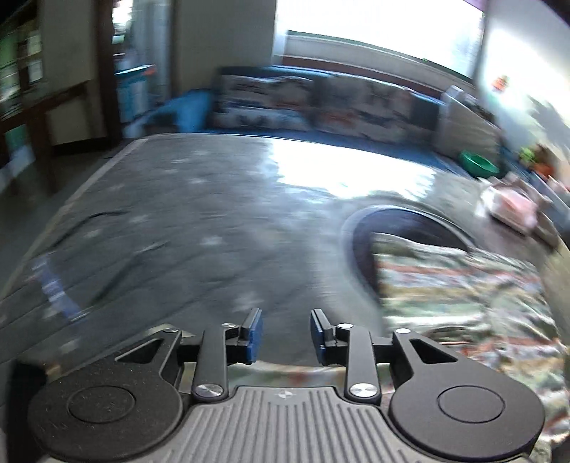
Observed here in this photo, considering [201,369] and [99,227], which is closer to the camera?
[201,369]

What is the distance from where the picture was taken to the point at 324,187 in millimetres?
438

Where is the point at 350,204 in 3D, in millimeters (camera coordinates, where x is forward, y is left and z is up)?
(409, -101, 73)

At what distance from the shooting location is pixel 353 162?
524 millimetres

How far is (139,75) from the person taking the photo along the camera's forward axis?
2.357m

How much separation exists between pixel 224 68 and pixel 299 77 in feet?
1.768

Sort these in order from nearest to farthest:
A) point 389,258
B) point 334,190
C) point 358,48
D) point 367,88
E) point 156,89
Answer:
point 389,258
point 334,190
point 367,88
point 358,48
point 156,89

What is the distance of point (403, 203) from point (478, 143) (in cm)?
178.8

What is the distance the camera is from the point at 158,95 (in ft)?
9.370

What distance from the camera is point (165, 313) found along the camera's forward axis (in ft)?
0.792

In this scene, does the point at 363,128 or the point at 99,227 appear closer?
the point at 99,227

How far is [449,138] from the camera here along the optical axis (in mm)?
1547

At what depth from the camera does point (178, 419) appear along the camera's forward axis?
4.5 centimetres

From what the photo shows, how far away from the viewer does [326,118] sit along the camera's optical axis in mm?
1588

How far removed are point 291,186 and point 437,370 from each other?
0.395 meters

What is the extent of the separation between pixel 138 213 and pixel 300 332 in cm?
28.8

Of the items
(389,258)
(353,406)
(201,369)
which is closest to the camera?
(353,406)

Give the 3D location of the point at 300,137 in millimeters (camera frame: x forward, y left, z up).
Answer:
(1451, -80, 658)

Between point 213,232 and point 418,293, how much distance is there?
265 mm

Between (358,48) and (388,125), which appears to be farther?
(358,48)

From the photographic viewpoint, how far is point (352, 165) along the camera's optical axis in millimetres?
516

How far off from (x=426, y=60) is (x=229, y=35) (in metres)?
1.922

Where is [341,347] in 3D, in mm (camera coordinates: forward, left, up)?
(101, -22, -39)
